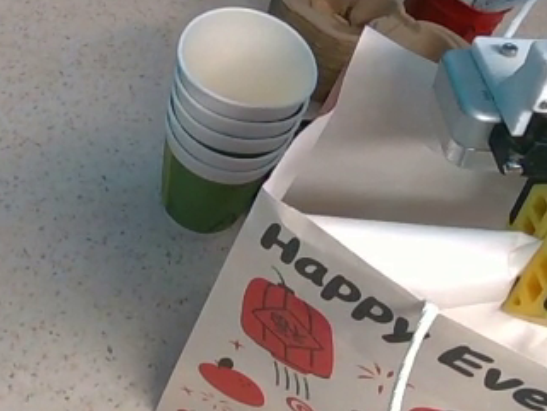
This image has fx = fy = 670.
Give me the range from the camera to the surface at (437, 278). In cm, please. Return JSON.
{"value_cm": 25.1}
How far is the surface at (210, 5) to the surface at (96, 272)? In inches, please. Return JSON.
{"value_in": 13.0}
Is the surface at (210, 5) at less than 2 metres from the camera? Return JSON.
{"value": true}
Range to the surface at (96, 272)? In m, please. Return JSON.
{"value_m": 0.486}
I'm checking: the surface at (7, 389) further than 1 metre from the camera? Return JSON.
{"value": false}
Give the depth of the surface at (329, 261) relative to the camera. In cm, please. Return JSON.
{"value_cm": 23.4}
